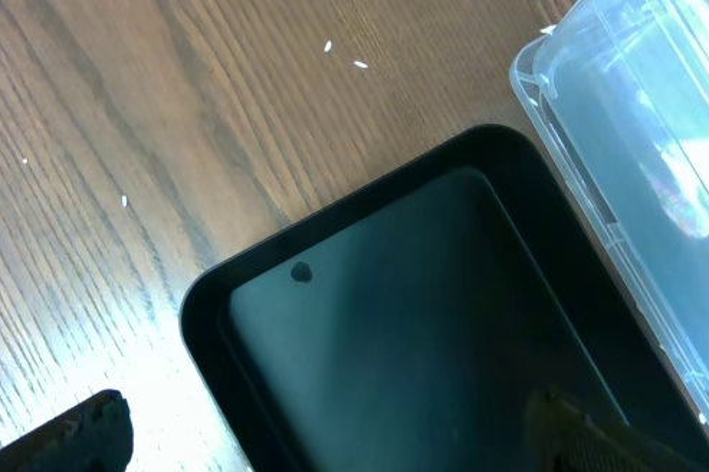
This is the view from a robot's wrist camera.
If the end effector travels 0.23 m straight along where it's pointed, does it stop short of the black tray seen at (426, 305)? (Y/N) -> N.
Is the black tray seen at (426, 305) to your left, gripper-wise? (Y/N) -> N.
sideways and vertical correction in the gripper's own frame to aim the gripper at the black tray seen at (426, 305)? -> Right 0.055 m; down 0.068 m.
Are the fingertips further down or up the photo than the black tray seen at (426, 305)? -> Down.
